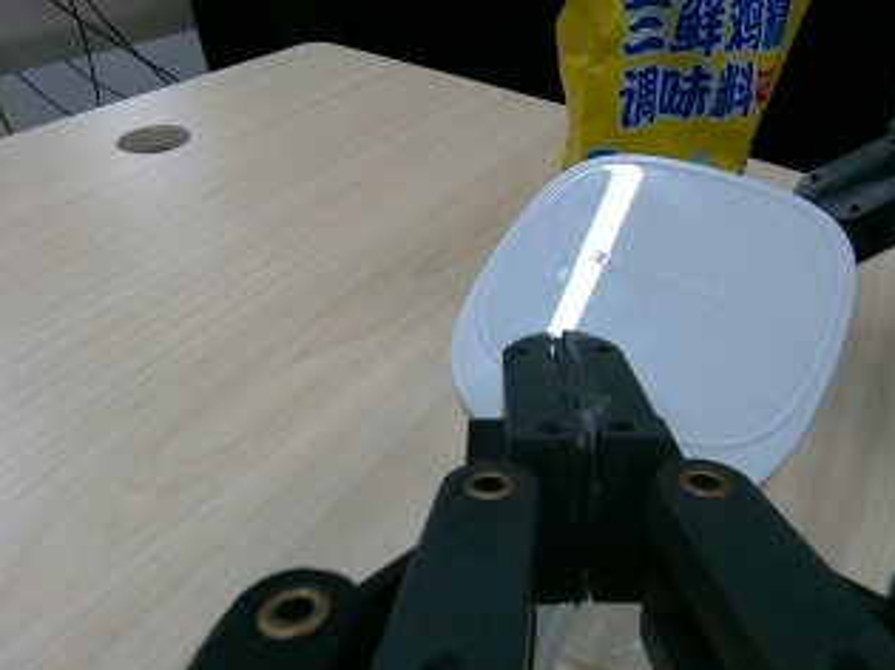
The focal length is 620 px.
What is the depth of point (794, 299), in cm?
13.1
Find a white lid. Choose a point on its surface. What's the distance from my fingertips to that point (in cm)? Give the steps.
Where the fingertips would meet: pixel (561, 381), depth ≈ 11.4 cm
White lid: pixel (666, 256), depth ≈ 14.7 cm
Ahead = object depth - fingertip depth = 14.7 - 11.4 = 3.3 cm
Right of the fingertips ≈ 2.8 cm
Down from the fingertips ≈ -2.8 cm
Straight-line distance = √(ahead² + right² + down²) = √(3.3² + 2.8² + (-2.8)²) = 5.2 cm
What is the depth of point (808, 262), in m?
0.14
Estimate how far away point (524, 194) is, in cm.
41.7
